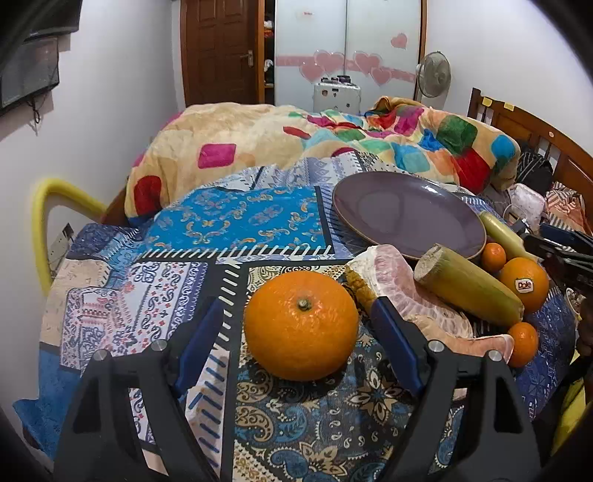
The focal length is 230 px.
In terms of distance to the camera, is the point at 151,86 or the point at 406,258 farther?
the point at 151,86

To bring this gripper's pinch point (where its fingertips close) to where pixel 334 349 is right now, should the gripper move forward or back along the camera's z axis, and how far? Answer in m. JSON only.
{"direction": "back", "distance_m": 0.029}

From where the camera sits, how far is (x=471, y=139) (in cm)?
51.4

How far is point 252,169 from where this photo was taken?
17.69 inches

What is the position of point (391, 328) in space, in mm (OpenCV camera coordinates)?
(39, 37, 84)

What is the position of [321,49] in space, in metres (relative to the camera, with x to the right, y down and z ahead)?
(0.211, -1.630, 1.450)

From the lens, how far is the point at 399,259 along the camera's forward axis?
0.550 feet

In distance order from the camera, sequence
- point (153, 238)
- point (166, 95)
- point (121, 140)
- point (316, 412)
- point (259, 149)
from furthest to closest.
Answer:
point (166, 95)
point (121, 140)
point (259, 149)
point (153, 238)
point (316, 412)

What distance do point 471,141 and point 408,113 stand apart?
13.57 inches

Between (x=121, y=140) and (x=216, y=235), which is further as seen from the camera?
(x=121, y=140)

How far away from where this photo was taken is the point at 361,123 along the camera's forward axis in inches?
36.60

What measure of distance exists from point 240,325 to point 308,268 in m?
0.08

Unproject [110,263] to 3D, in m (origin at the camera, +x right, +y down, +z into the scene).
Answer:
(-0.352, 0.045, 0.319)

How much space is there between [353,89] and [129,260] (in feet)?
5.64

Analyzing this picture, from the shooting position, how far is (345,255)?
210 mm

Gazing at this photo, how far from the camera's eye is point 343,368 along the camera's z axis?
0.13 metres

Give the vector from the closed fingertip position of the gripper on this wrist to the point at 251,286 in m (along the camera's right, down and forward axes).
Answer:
(-0.037, 0.004, 0.051)

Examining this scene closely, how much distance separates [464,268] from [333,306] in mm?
104

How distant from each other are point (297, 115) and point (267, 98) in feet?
4.21

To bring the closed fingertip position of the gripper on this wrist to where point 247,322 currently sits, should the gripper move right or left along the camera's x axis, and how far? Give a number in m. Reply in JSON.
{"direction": "left", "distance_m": 0.026}

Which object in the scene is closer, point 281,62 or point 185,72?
point 281,62

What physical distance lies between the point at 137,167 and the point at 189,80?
2245mm

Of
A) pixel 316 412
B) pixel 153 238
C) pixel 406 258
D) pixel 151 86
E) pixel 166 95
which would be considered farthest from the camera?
pixel 166 95

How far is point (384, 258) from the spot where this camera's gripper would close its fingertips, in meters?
0.08

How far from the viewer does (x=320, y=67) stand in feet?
5.12

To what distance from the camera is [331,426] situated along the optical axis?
9.7cm

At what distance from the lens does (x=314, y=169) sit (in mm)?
440
